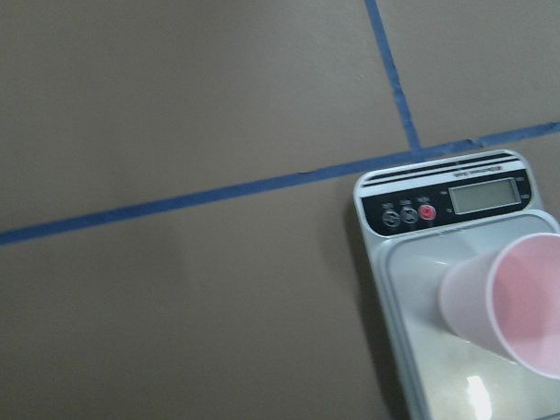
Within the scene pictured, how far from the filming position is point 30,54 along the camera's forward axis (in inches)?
13.82

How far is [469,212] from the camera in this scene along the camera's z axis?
34.0cm

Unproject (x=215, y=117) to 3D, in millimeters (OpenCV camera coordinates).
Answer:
(-54, -77, 356)

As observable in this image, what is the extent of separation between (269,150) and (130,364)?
198 millimetres

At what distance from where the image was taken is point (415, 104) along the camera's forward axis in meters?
0.37

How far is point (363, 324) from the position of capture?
13.34 inches

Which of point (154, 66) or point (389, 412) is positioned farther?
point (154, 66)

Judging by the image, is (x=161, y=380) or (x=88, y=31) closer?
(x=161, y=380)

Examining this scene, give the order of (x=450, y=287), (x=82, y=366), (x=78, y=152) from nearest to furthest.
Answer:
(x=450, y=287), (x=82, y=366), (x=78, y=152)

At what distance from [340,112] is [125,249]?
20.9 centimetres

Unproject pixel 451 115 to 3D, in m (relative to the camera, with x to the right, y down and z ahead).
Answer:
(0.149, -0.082, 0.374)

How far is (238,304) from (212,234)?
0.193ft

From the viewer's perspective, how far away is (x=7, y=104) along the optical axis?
0.34m

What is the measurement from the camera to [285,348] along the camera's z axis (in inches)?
13.06

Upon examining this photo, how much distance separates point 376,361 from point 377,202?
0.12 metres

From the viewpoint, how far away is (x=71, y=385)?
31.7 cm

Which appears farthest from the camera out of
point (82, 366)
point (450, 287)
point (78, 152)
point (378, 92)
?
point (378, 92)

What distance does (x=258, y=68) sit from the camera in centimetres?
36.5

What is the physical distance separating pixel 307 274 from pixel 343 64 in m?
0.18

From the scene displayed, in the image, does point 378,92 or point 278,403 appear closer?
point 278,403

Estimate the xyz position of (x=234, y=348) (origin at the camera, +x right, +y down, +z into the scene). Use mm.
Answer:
(-35, 106, 329)

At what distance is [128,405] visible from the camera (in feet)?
1.04

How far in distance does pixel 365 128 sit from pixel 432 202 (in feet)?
0.27
